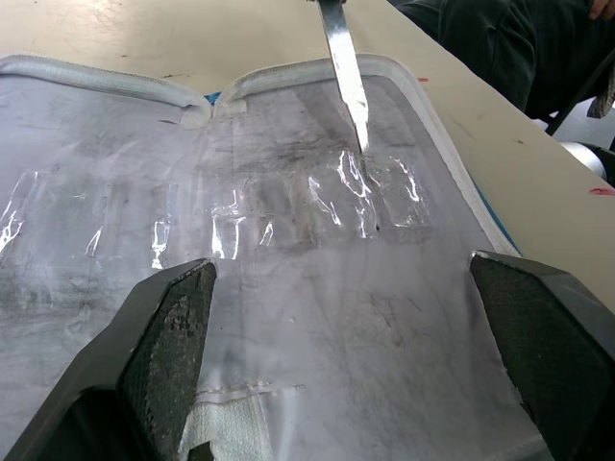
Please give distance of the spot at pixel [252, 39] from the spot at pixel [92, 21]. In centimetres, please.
11.9 centimetres.
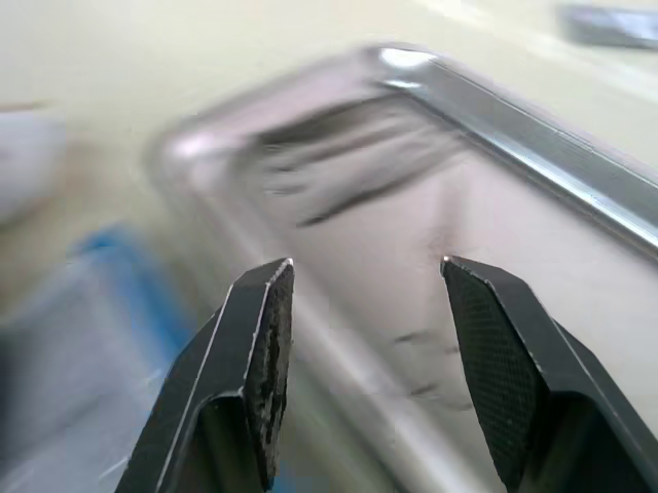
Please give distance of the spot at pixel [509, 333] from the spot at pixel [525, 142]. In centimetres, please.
21.0 centimetres.
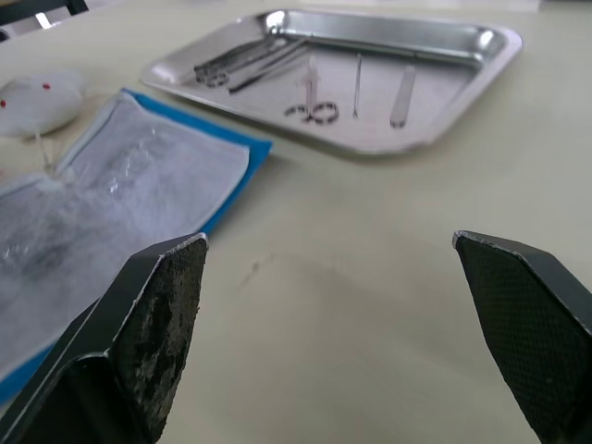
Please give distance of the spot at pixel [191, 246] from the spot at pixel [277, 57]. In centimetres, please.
35.3 centimetres.
